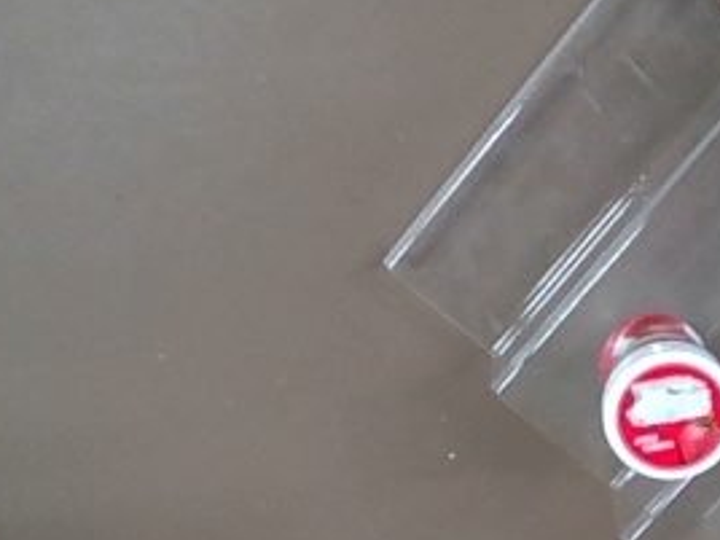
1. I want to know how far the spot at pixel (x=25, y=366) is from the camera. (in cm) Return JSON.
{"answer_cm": 63.2}
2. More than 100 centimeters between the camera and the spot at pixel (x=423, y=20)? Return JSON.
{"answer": false}
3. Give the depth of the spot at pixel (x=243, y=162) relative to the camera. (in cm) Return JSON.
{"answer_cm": 59.0}
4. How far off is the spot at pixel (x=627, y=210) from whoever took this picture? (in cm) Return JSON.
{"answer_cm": 55.4}
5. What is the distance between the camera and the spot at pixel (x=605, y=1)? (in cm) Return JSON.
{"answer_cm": 54.0}
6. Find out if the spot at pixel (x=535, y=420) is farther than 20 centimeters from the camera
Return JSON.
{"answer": true}
